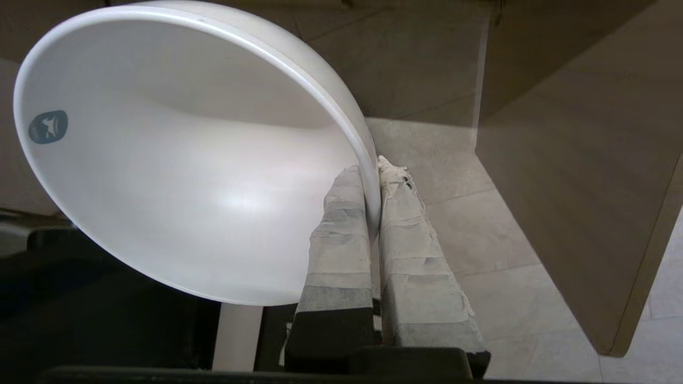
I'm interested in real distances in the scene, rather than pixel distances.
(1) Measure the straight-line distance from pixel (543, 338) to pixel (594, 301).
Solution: 121.0 centimeters
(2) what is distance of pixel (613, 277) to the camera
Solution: 36.0 centimeters
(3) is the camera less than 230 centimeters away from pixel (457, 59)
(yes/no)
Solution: yes
